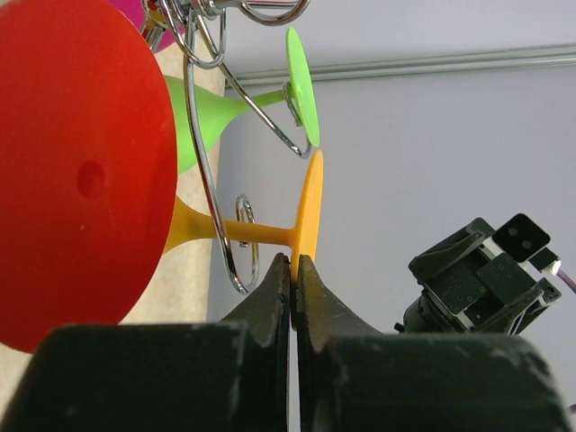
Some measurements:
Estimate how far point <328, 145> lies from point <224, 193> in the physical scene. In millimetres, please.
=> 280 millimetres.
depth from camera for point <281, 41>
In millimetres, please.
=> 776 millimetres.
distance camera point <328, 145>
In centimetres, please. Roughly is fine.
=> 85 centimetres.
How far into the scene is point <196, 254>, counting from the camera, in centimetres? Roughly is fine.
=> 77 centimetres.
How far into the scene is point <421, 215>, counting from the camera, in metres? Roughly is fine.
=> 0.77 metres.
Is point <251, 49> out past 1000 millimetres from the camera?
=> No.
